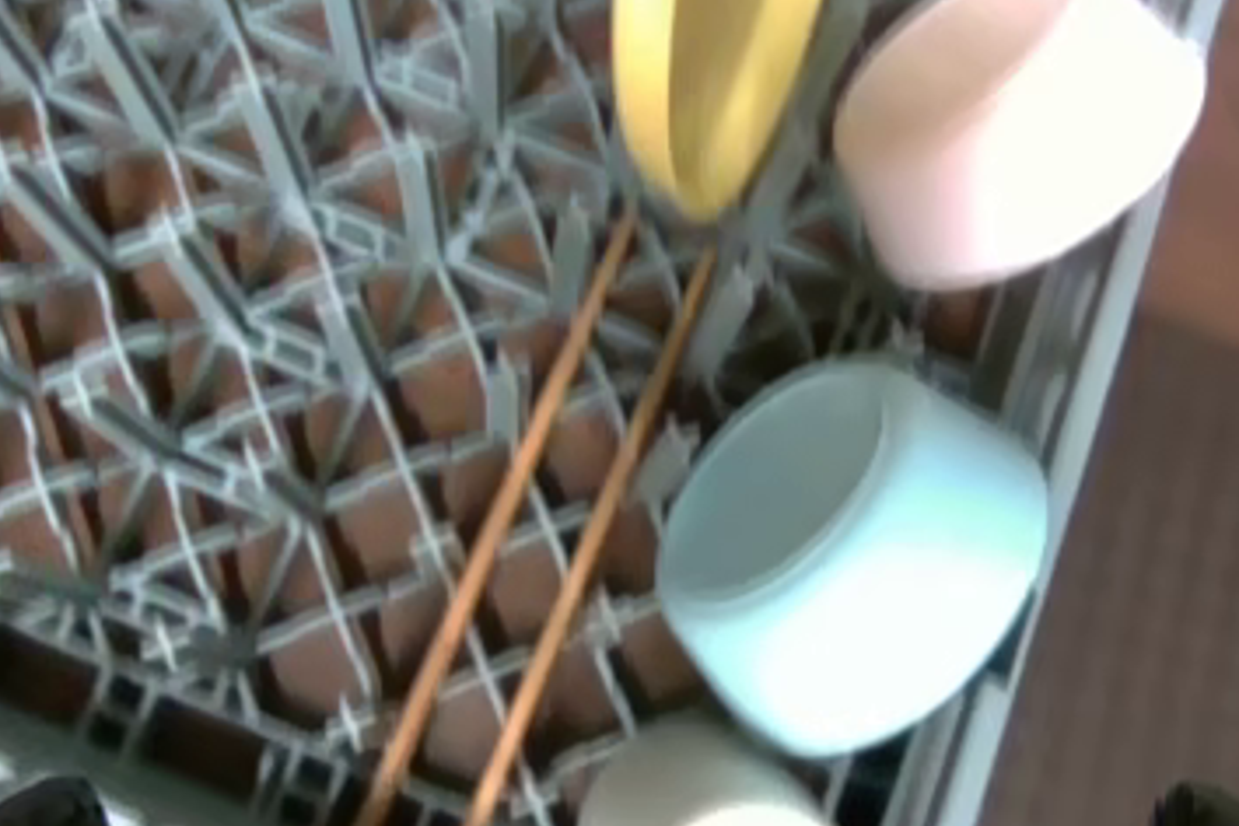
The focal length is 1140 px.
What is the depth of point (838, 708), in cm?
29.6
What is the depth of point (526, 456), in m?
0.394
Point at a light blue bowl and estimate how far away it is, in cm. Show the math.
Pixel: (859, 519)
Opposite edges: (742, 719), (947, 397)
Size in pixels = √((947 - 742)² + (719 - 397)²) = 382 px
True size ≈ 10.5 cm
Distance = focal length × true size / size in pixels = 1140 × 10.5 / 382 = 31.3 cm
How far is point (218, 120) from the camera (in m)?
0.414
